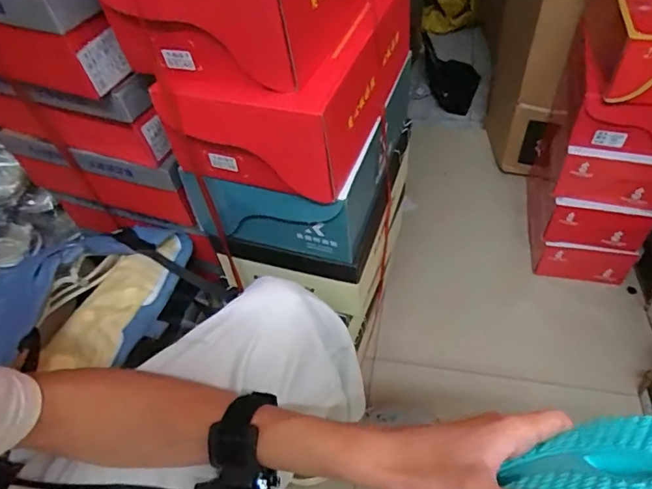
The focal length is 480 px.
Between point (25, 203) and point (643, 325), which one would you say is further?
point (643, 325)

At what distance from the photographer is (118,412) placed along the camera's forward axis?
1.200ft

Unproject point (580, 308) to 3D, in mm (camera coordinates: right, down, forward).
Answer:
(599, 149, 1105)

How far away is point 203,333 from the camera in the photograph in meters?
0.435

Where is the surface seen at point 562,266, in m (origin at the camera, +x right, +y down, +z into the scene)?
(0.528, 0.049, 1.048)

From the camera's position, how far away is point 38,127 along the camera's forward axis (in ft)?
2.132

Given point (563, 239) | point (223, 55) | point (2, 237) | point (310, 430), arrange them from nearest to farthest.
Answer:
1. point (310, 430)
2. point (223, 55)
3. point (2, 237)
4. point (563, 239)

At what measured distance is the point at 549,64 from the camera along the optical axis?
3.482 feet

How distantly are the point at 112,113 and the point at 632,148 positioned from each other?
2.708 feet

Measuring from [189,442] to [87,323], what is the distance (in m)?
0.334

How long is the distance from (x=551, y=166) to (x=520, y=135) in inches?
4.43

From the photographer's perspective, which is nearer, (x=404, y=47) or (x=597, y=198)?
(x=404, y=47)

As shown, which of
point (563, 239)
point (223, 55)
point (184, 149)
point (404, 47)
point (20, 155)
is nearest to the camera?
point (223, 55)

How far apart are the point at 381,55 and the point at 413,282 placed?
60.9 cm

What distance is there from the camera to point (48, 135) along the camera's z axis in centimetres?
65.6

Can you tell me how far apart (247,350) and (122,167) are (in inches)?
13.44

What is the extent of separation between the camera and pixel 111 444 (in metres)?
0.372

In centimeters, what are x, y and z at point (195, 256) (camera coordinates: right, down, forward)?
(-20.4, 1.9, 75.2)

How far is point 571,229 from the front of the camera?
0.957 metres

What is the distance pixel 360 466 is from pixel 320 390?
166mm

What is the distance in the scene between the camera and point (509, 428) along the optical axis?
0.311 meters

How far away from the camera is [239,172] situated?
518mm

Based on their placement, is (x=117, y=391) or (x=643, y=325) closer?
(x=117, y=391)
